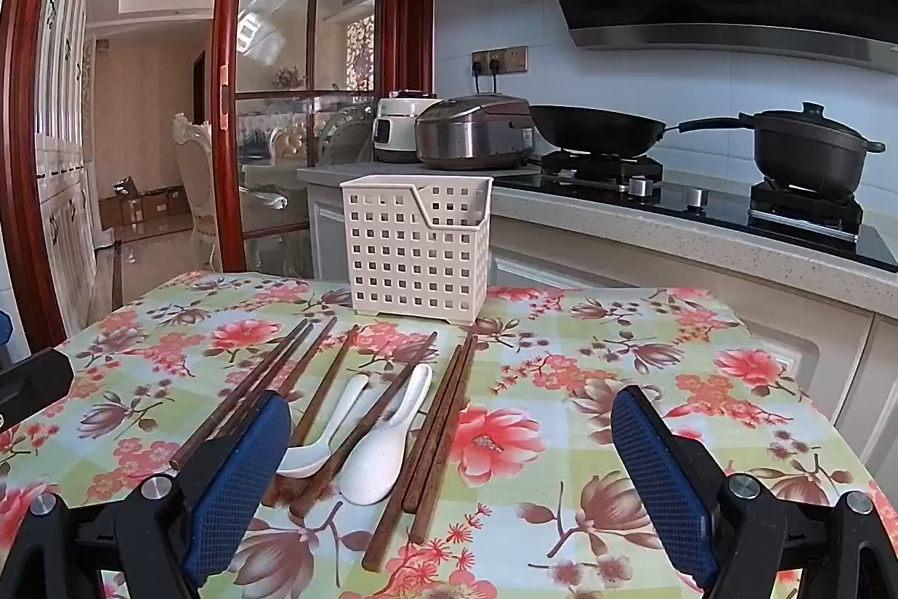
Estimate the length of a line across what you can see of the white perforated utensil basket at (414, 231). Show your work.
Actual span ≈ 16.0 cm
Opposite edges: (412, 314), (416, 175)
Span in pixels = √((416 − 412)² + (314 − 175)²) = 139 px
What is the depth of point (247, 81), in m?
1.34
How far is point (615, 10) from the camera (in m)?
0.93
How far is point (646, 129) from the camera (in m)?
0.79
